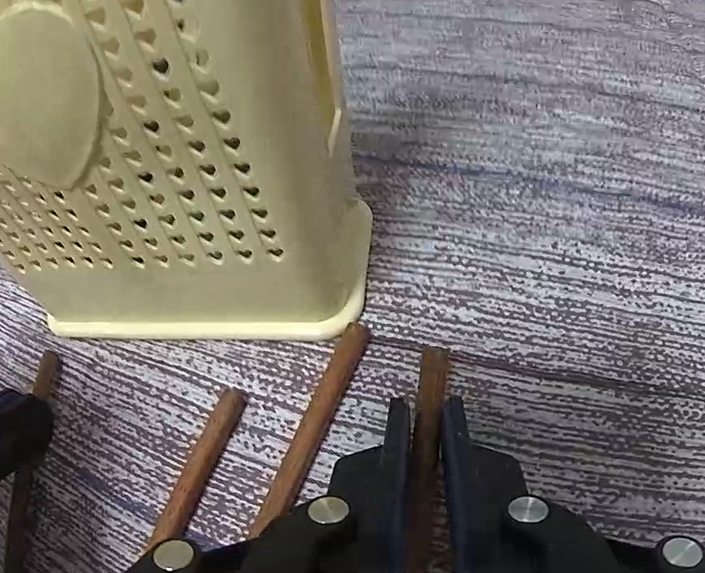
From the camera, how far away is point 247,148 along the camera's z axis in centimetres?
10.2

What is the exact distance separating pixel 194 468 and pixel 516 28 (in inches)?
11.66

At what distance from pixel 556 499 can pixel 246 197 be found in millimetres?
106

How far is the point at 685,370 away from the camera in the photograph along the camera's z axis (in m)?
0.123

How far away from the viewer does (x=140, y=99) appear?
0.093 meters

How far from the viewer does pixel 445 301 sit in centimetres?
15.6

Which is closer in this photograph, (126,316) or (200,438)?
(200,438)

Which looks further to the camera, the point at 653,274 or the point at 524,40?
the point at 524,40

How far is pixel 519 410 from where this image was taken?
0.423ft

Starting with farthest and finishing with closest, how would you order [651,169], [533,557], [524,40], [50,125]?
[524,40] > [651,169] > [50,125] > [533,557]

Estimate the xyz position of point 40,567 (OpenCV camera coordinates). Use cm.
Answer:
(-10.3, 8.7, 11.8)

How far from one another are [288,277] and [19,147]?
0.082m

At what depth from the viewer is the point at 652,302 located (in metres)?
0.141

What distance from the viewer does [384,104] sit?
234 millimetres

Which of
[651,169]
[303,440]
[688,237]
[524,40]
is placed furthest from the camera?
[524,40]

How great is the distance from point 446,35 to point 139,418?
268 mm

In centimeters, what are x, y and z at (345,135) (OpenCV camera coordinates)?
(-0.3, -4.5, 14.5)

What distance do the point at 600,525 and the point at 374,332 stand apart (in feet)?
0.283

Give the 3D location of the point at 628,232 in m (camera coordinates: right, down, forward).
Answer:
(0.099, -0.020, 0.161)

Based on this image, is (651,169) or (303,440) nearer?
(303,440)

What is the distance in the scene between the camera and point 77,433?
147mm

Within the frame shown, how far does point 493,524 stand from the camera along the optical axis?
0.245 ft

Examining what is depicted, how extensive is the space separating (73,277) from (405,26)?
0.254 meters
